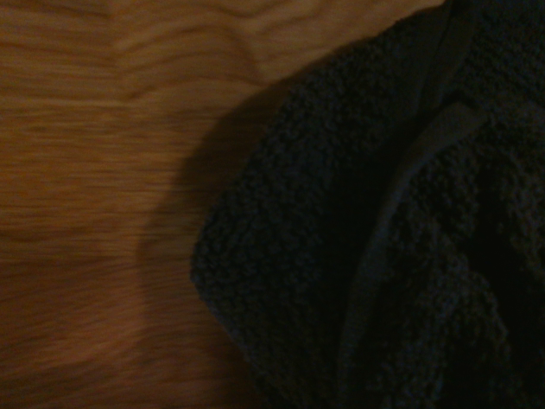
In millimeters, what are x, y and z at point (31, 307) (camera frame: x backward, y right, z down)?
(-174, -79, 34)

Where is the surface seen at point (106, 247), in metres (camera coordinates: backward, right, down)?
(-0.179, -0.056, 0.015)

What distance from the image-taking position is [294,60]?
0.19 meters

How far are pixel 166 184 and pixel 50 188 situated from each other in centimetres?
3.8

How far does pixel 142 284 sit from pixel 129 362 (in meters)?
0.03

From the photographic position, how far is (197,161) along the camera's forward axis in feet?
0.60

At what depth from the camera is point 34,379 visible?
6.82 inches

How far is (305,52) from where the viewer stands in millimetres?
191

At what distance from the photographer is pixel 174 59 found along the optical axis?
185 millimetres

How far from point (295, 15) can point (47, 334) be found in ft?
0.46

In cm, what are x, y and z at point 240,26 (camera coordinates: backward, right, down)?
(-18.9, -1.1, -6.4)

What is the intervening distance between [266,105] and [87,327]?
0.10 metres

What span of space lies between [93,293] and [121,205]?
3.1cm

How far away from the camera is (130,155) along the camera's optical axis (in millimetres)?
181

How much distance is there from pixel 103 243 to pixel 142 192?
2.1 cm

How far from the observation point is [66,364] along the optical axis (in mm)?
175

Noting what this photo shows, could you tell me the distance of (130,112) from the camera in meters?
0.18

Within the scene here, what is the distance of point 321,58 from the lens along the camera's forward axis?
0.630 feet
